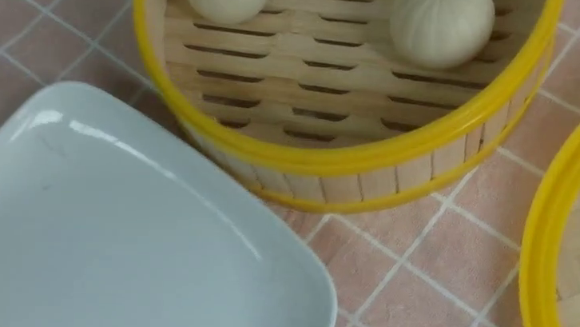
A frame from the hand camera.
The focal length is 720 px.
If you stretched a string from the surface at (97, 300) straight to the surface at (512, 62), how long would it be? around 253 mm
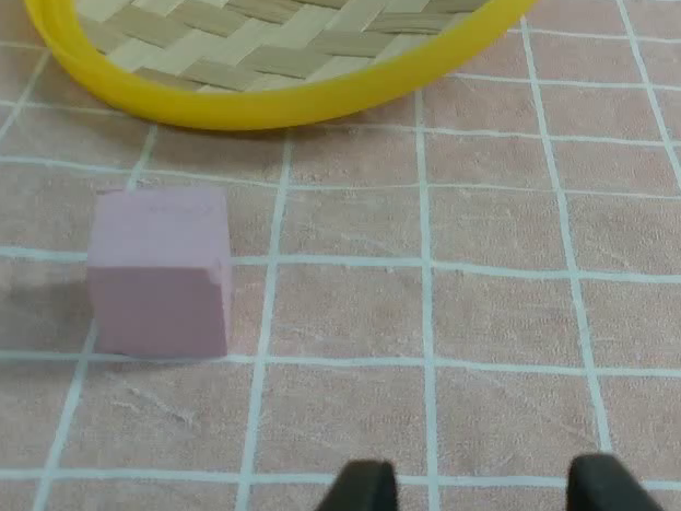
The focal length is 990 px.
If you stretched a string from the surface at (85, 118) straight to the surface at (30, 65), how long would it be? around 44 mm
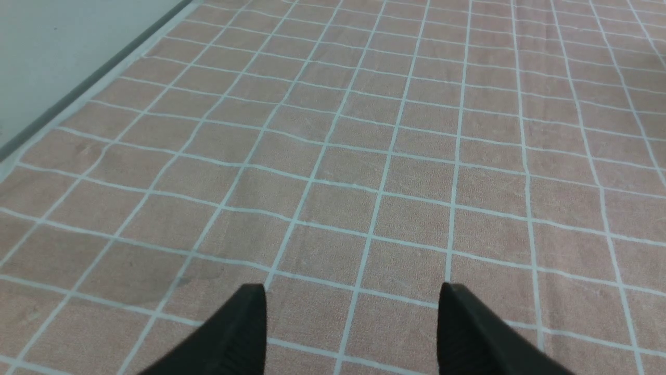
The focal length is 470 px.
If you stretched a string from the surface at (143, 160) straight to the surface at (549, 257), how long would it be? around 272 mm
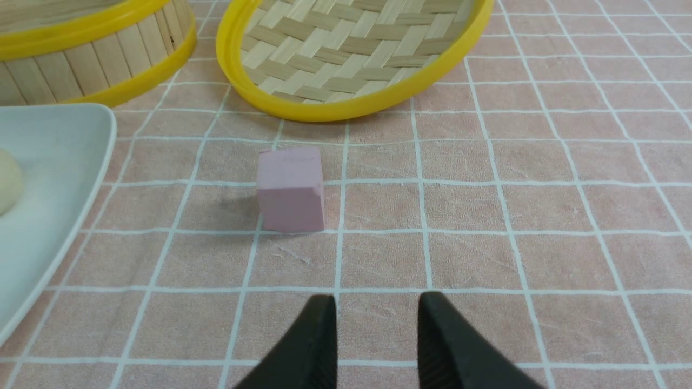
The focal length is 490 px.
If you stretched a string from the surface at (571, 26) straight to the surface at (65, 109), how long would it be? around 428 mm
